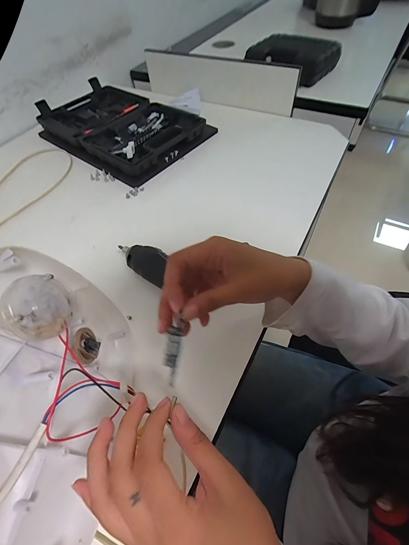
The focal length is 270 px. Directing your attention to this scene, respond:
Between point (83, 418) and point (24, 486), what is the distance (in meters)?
0.063

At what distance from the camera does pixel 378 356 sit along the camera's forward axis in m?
0.285

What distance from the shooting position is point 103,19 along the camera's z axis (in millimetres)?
683

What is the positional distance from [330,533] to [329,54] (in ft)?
3.099

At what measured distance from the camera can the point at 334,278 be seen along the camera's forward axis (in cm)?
25.4

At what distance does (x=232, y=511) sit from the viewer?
16.3cm

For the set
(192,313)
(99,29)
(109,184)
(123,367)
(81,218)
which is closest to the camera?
(192,313)

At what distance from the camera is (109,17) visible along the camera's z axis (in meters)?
0.691

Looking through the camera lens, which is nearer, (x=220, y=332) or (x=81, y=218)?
(x=220, y=332)

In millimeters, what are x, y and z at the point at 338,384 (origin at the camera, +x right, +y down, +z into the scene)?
(222, 186, 441)

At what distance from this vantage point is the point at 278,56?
644 millimetres

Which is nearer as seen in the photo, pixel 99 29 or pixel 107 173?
pixel 107 173

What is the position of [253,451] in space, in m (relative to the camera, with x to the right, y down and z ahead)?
(0.082, 0.302, 0.449)

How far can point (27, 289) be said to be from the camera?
0.662 feet

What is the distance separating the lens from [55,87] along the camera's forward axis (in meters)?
0.661

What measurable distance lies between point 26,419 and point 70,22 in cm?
83.8

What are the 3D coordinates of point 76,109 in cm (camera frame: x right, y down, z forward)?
(-30.2, -38.5, 63.1)

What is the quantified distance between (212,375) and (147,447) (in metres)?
0.147

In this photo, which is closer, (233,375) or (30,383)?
(30,383)

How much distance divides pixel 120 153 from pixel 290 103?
41.0 centimetres

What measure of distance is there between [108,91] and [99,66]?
154 mm

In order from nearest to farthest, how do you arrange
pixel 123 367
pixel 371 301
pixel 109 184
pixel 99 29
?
1. pixel 371 301
2. pixel 123 367
3. pixel 109 184
4. pixel 99 29

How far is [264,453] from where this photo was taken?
0.436 metres
